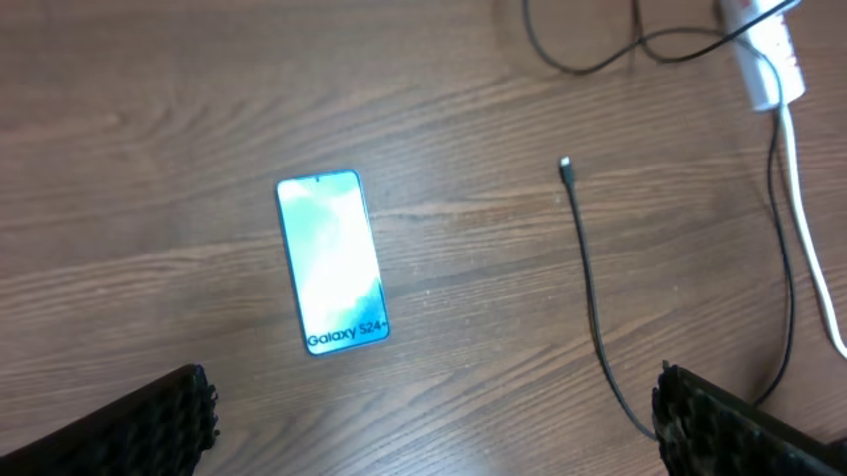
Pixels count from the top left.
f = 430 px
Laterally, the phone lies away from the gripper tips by 3.1 inches to the left.
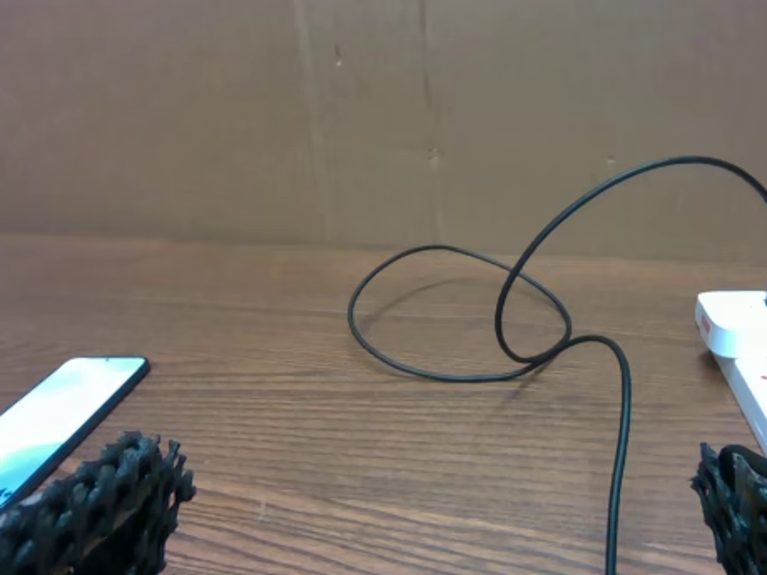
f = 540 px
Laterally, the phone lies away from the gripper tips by 11.4 inches to the left.
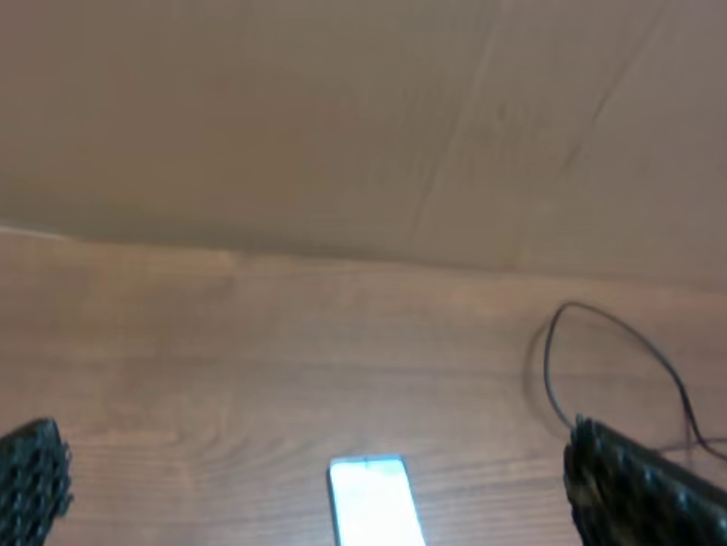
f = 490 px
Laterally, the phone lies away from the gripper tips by 2.5 inches to the right.
